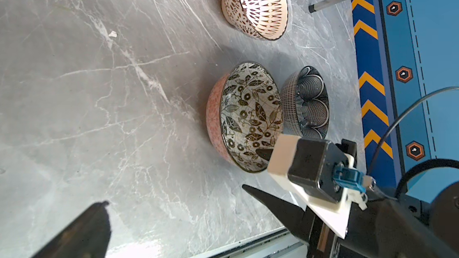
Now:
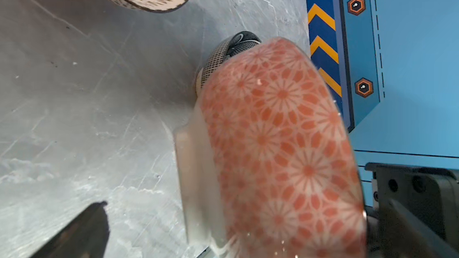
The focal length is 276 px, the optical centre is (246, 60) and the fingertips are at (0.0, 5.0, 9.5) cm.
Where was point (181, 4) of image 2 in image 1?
[277, 38]
